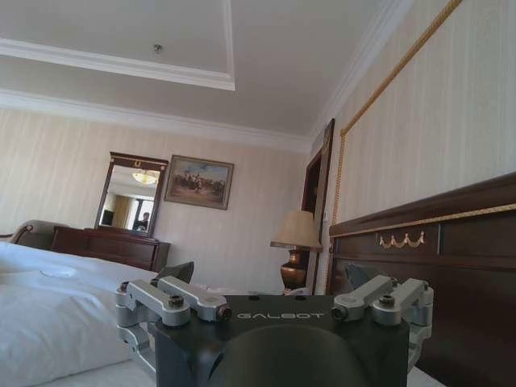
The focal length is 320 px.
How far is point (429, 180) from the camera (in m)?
1.205
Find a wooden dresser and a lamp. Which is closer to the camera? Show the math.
Wooden dresser: at (146, 253), depth ≈ 343.7 cm
Lamp: at (296, 235), depth ≈ 256.6 cm
Depths: 256.6 < 343.7
Closer: lamp
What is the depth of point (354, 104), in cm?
241.9
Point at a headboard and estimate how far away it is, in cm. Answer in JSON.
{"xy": [464, 226], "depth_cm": 90.4}
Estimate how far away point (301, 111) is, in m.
3.505
